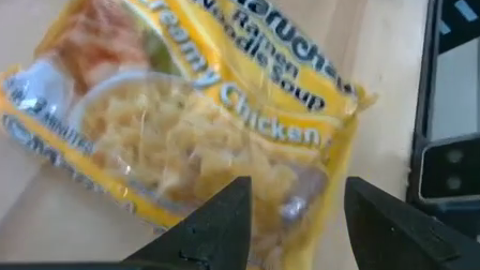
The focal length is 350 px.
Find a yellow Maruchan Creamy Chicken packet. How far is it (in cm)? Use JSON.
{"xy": [180, 94], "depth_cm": 11.5}
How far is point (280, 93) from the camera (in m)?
0.141
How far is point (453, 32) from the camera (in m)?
0.583
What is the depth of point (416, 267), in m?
0.065
